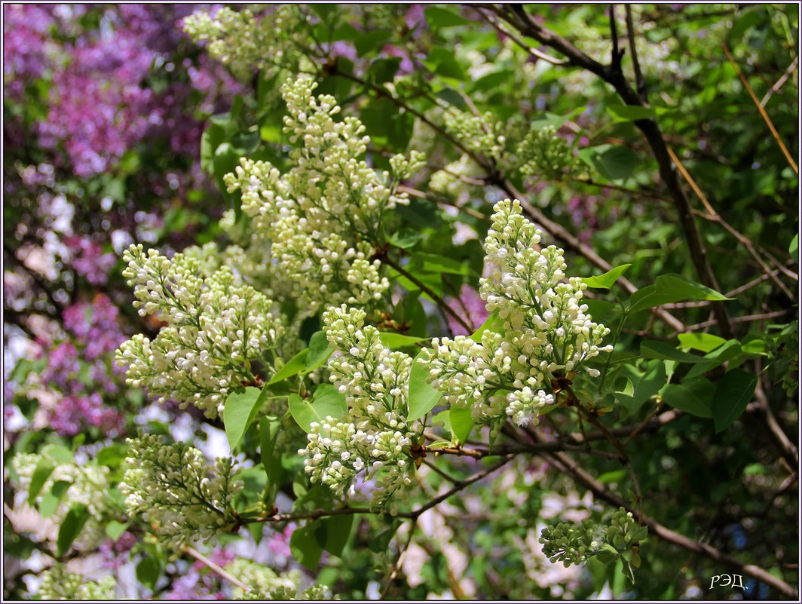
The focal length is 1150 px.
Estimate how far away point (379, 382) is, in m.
0.589
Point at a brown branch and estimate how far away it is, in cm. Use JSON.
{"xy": [650, 137], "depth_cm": 83.0}
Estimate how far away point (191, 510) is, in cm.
67.2
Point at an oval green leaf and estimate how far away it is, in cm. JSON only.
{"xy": [420, 390], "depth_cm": 58.4}
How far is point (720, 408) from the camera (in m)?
0.708
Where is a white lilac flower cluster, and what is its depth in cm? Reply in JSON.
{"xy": [321, 206], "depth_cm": 70.0}
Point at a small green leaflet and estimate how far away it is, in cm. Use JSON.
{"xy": [671, 292], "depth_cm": 60.8}
